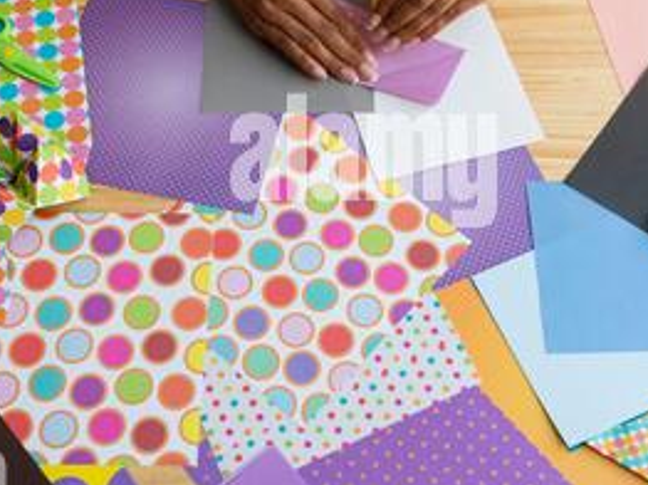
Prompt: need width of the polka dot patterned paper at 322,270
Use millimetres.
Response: The polka dot patterned paper at 322,270: about 171 millimetres.

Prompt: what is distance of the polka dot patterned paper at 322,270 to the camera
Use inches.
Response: It's about 48.6 inches away.

